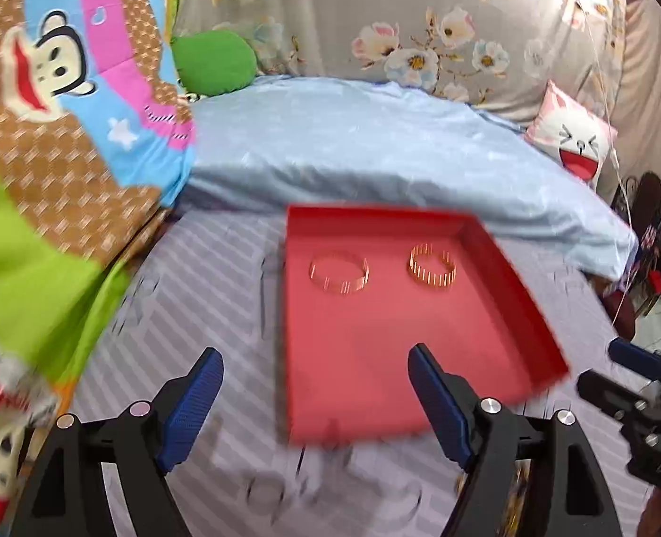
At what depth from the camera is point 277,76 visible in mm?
922

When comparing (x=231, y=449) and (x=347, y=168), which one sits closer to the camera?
(x=231, y=449)

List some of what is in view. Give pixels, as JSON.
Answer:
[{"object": "thin plain bangle", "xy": [339, 272]}, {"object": "ribbed open bangle", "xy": [432, 265]}]

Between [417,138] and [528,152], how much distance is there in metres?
0.525

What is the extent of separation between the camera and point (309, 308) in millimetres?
271

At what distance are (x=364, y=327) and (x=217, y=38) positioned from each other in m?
1.059

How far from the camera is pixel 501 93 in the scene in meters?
0.916

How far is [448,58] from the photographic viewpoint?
85.9 centimetres

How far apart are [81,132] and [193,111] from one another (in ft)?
1.458

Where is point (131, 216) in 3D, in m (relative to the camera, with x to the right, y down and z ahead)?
(-0.237, -0.063, 0.284)

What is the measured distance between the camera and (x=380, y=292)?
294 mm

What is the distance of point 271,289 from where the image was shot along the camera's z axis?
285 mm

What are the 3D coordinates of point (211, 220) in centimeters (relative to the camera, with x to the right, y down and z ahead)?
(-15.6, -6.4, 35.7)

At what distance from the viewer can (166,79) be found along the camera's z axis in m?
0.500

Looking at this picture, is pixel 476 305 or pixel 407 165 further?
pixel 407 165

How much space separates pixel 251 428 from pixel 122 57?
0.628 m

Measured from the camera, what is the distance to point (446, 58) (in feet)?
2.826

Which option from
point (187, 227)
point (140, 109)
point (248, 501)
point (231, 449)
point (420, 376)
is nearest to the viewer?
point (420, 376)
